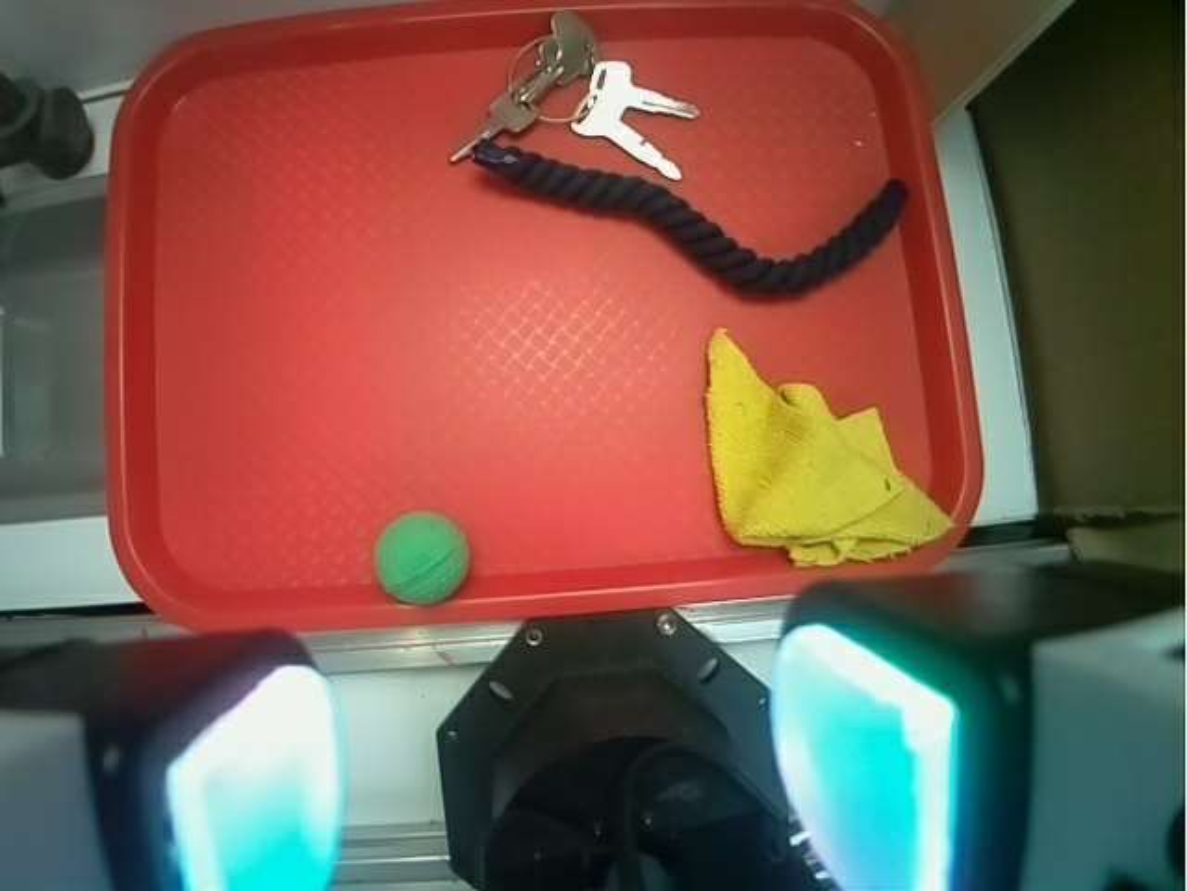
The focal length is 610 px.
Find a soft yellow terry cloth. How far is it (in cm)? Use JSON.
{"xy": [811, 468], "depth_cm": 26.9}
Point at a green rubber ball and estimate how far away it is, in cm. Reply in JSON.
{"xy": [423, 559], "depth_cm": 25.2}
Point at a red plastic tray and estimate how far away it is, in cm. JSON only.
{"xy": [297, 335], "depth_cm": 29.2}
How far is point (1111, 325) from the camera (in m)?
0.261
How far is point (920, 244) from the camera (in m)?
0.297
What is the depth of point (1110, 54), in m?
0.231
